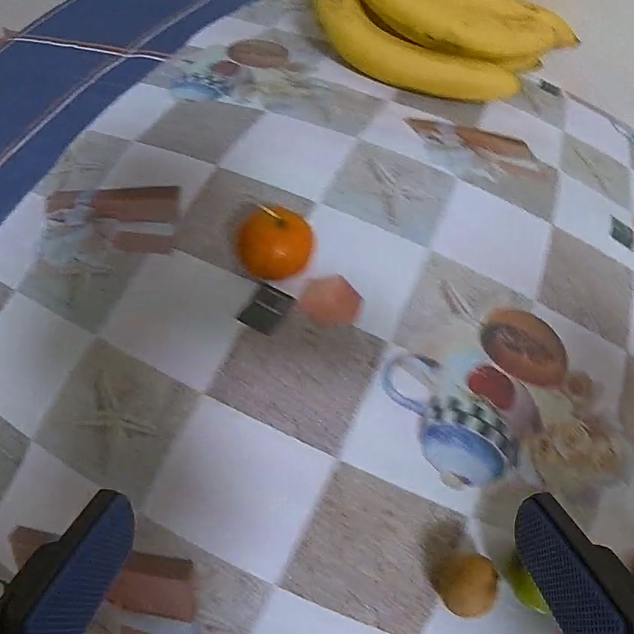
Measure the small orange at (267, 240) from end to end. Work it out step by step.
Actual span ≈ 3.6 cm
Opposite edges: (240, 227), (308, 261)
Apparent span = √((308 − 240)² + (261 − 227)²) = 76 px
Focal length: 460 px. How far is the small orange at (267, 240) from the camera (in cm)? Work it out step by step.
Distance from the camera = focal length × actual span / apparent span = 460 × 3.6 / 76 = 21.8 cm
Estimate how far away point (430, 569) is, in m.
0.182
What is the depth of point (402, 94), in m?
0.301
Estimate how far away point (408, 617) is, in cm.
17.3
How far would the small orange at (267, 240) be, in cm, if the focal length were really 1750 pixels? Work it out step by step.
Distance from the camera = focal length × actual span / apparent span = 1750 × 3.6 / 76 = 82.9 cm
